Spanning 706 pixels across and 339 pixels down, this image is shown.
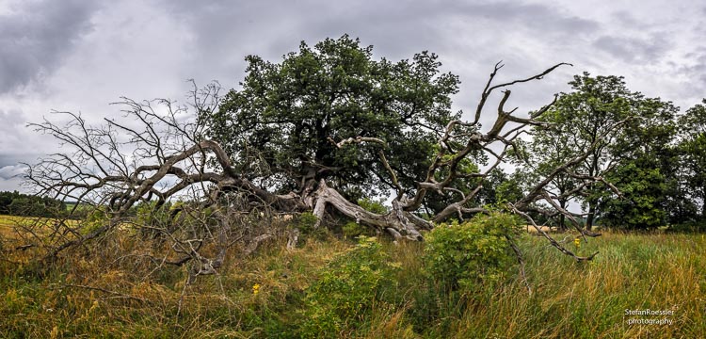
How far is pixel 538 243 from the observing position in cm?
888

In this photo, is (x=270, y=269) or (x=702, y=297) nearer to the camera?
(x=702, y=297)

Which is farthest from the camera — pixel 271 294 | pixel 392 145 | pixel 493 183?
pixel 493 183

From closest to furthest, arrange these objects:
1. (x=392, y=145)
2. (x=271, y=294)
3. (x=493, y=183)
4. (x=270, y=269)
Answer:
(x=271, y=294)
(x=270, y=269)
(x=392, y=145)
(x=493, y=183)

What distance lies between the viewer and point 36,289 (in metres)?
5.64

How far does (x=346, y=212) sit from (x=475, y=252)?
8.23 meters

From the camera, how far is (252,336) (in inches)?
173

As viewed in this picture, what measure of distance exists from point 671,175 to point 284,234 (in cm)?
2355

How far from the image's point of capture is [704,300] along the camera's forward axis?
508 cm

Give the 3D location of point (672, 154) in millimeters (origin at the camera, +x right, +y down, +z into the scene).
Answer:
(18240, -833, 22672)

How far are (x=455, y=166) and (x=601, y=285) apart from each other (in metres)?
3.34

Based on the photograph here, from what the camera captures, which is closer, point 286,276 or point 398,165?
point 286,276

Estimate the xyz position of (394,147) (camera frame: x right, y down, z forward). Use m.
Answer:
(1.66, -0.88, 15.72)

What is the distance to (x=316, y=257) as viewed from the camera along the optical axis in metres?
8.23

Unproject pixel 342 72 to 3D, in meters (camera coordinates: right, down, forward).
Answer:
(-0.41, -3.65, 15.01)

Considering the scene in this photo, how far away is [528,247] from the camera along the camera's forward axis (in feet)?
26.4

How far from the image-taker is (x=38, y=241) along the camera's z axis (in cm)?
759

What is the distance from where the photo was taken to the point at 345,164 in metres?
15.3

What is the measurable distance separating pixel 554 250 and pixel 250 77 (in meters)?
13.3

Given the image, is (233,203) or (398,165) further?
(398,165)

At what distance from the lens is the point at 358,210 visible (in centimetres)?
1300

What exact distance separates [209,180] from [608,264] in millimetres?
9782

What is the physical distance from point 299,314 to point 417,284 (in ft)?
6.04
